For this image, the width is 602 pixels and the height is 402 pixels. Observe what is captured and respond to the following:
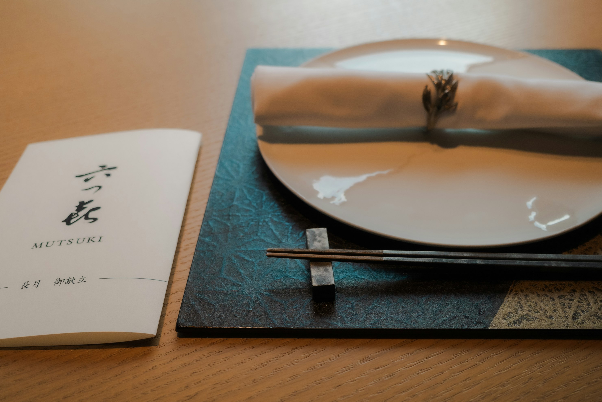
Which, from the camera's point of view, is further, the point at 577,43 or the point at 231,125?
the point at 577,43

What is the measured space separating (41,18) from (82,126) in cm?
33

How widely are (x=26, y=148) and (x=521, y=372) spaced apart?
0.48 m

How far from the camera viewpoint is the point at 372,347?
311 mm

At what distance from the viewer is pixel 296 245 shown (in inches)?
14.2

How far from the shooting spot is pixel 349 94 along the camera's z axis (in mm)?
408

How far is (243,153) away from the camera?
449 mm

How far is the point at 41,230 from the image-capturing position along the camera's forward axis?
39 cm

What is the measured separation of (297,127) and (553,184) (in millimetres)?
233

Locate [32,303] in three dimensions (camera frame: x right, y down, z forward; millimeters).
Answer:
(-186, 70, 334)

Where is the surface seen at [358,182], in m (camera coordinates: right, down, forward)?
(0.05, -0.02, 0.38)

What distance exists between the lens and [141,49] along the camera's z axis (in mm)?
644

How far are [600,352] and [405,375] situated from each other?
0.44 ft

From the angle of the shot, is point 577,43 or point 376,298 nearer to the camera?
point 376,298

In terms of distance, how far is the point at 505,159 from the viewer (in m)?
0.40

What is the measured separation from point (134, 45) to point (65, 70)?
10 centimetres

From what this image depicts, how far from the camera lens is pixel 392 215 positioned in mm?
355

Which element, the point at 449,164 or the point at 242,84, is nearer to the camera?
the point at 449,164

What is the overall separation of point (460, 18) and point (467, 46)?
0.18 m

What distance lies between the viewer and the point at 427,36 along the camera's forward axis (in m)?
0.64

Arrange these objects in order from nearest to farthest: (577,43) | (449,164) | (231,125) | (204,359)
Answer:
(204,359), (449,164), (231,125), (577,43)

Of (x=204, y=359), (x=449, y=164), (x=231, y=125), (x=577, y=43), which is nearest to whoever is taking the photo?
(x=204, y=359)

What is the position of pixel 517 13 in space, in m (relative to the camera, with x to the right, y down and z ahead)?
(0.33, -0.29, 0.66)
